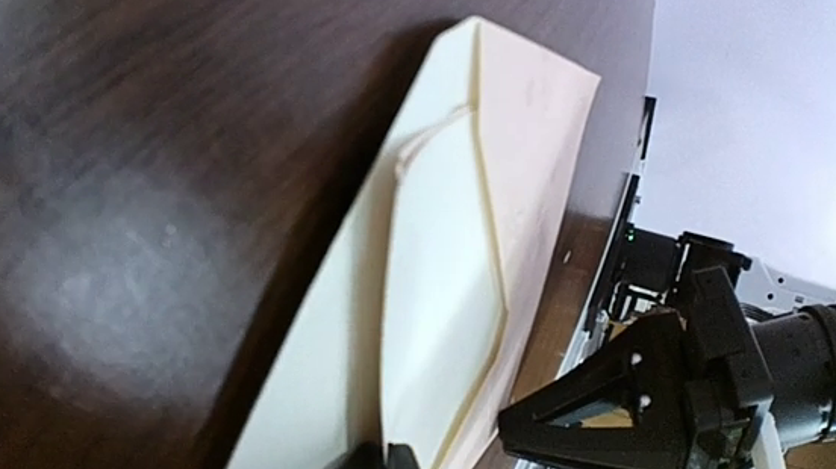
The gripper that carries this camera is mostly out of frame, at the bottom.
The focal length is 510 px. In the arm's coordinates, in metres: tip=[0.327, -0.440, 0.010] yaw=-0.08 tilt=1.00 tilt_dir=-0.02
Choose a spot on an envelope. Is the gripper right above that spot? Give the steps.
Envelope: at (408, 336)
Where the gripper would land: (368, 457)
Offset right in the image ~ 0.013 m
Offset up in the image ~ 0.024 m
Image right, in the arm's axes = (cos(yaw), sin(yaw)) = (cos(-0.08), sin(-0.08)) = (0.997, -0.080)
Image up, in the arm's axes = (-sin(yaw), cos(yaw)) = (0.080, 0.997)
Move = offset right * image right + offset up * image up = 0.013 * (0.997, -0.080) + 0.024 * (0.080, 0.997) = (0.015, 0.023) m
New position = tip + move = (0.327, -0.440) + (0.015, 0.023) = (0.342, -0.417) m
Distance to move = sqrt(0.015**2 + 0.023**2) = 0.027 m
Lined up (within 0.02 m)? 0.027 >= 0.02, so no
